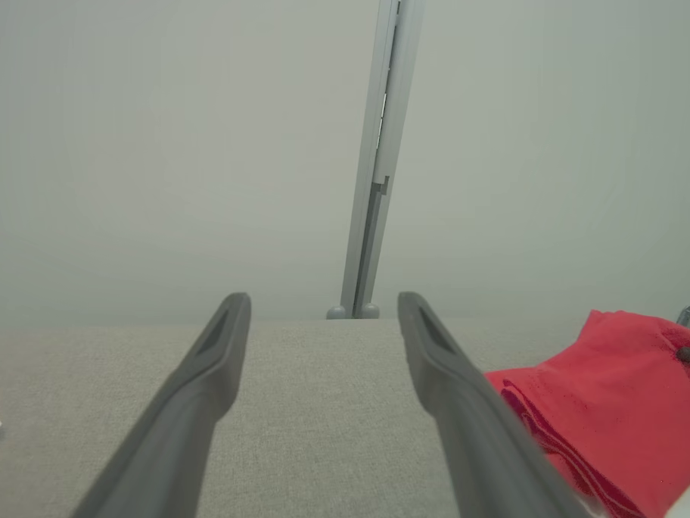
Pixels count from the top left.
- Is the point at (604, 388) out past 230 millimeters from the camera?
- Yep.
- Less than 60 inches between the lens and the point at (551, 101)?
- Yep.
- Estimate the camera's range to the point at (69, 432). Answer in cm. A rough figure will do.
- 23 centimeters.
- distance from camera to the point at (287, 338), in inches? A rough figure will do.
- 15 inches.
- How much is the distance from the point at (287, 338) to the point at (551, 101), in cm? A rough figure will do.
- 67 centimeters.
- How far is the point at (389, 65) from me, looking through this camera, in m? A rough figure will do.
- 0.63 meters.
